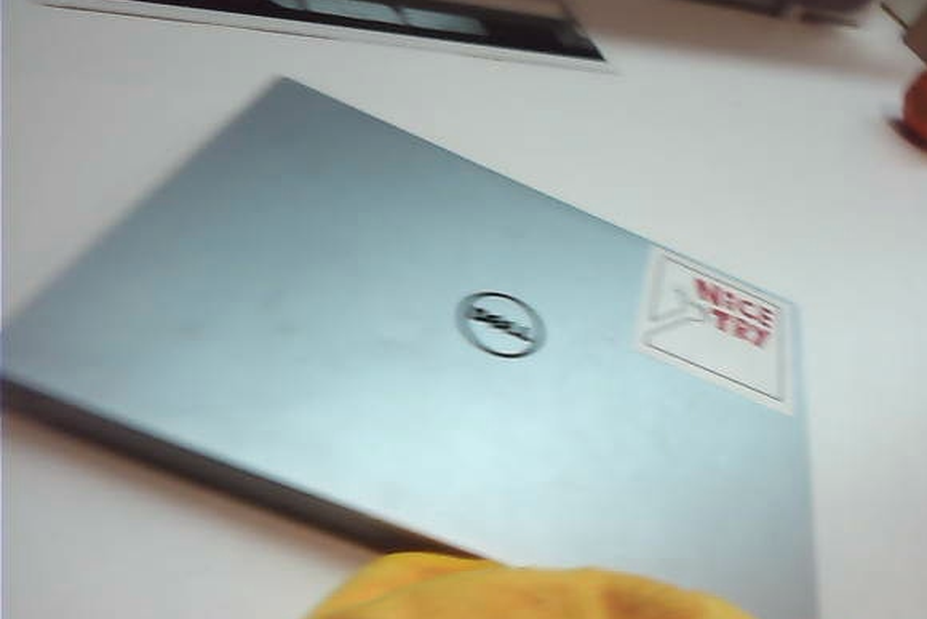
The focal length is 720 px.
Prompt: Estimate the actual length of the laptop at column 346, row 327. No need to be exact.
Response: 32 centimetres.

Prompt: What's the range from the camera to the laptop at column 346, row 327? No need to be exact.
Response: 30 centimetres.

